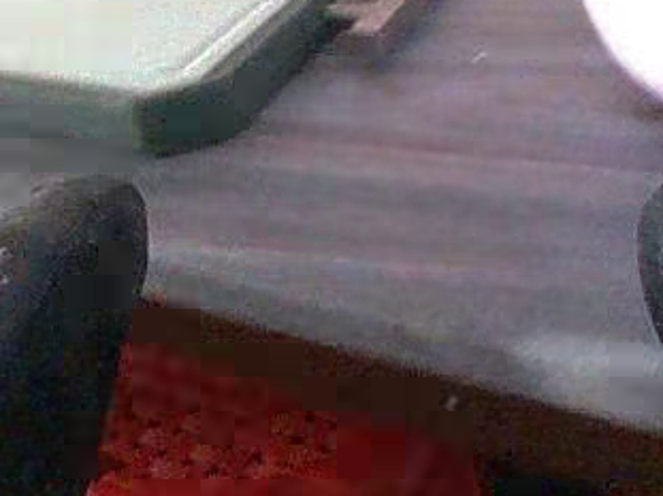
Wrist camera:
Q1. how far away is the spot at pixel (224, 275) from the camera in this shot
Give it in millimetres. A rough figure will do. Return JSON.
A1. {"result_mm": 234}

Q2. Find the real distance, not the image one, between the spot at pixel (69, 3) and the spot at pixel (587, 386). Give it in millimetres. A rough figure will do. Return JSON.
A2. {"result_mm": 259}

Q3. How far away from the viewer does the spot at pixel (69, 3) sit (millimetres)? A rough figure will do. Return JSON.
A3. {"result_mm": 348}

Q4. Tell me the distance from the viewpoint to the spot at pixel (357, 167). Give it in millimetres. A rough figure will do. Return JSON.
A4. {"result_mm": 265}

Q5. What's the range from the camera to the spot at pixel (41, 213) (millimetres)? A rough figure will do. Return JSON.
A5. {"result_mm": 82}

Q6. Work out how far the spot at pixel (587, 386) is from the camera's viewpoint. Give it in millimetres. A rough figure will do. Return JSON.
A6. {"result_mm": 200}

Q7. Which is closest to the camera between the spot at pixel (114, 465) and the spot at pixel (657, 216)? Return JSON.
A7. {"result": "spot at pixel (657, 216)"}

